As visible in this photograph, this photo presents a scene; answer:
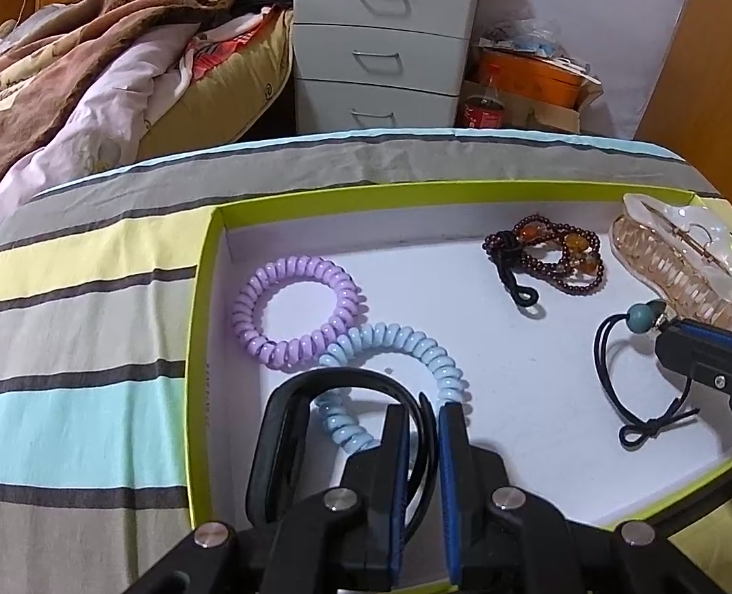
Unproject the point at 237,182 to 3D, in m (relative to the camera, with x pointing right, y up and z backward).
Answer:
(-0.076, 0.067, -0.233)

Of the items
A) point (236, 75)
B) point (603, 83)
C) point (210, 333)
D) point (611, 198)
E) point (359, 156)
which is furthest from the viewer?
point (603, 83)

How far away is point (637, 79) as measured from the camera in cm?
102.1

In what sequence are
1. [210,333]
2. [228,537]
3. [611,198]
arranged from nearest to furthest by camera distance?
1. [228,537]
2. [210,333]
3. [611,198]

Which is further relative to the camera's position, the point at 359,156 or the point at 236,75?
the point at 236,75

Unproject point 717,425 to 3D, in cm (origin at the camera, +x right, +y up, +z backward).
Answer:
(16.0, -6.0, -13.7)

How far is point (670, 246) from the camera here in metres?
0.17

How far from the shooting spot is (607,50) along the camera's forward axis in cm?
98.9

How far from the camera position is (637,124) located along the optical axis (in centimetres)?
113.7

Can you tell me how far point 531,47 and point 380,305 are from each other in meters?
1.17

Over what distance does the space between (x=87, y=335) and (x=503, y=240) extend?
0.652 ft

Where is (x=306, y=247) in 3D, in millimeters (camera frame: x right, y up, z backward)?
(-27, 22, -190)

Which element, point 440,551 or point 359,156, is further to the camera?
point 359,156

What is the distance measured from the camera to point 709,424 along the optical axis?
0.14 meters

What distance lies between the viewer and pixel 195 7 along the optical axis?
636 millimetres

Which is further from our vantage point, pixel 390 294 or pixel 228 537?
pixel 390 294

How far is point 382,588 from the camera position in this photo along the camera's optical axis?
0.216ft

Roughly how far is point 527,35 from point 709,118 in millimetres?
567

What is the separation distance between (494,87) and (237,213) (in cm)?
97.2

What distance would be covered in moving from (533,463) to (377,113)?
0.93 metres

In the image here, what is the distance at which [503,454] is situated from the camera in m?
0.14

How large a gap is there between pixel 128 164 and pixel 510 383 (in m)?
0.55

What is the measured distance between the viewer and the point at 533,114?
0.98m
